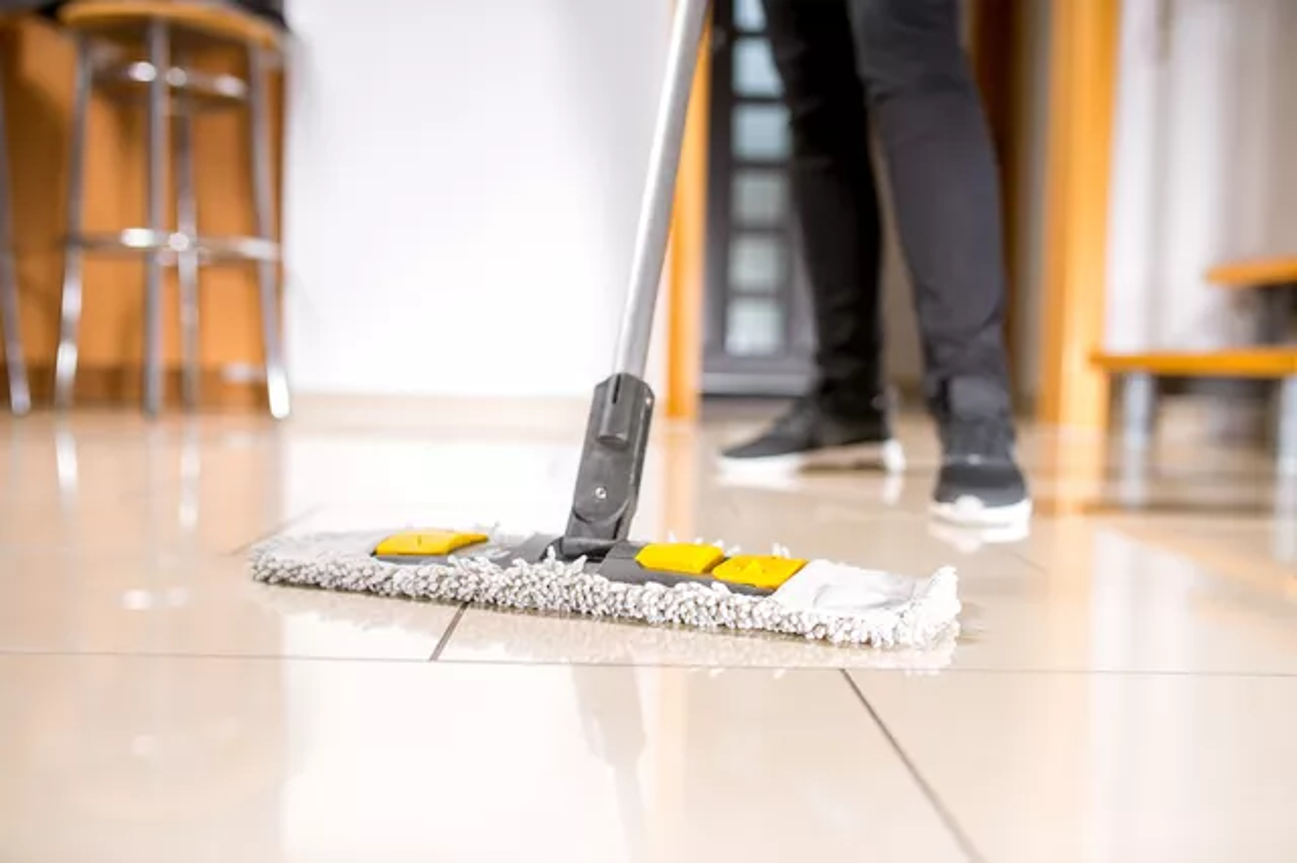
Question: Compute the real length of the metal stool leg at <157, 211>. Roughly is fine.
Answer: 0.7 m

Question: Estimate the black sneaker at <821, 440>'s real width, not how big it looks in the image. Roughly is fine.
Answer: 0.1 m

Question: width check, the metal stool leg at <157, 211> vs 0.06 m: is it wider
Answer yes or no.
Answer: no

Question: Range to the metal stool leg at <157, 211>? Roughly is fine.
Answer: 3.5 m

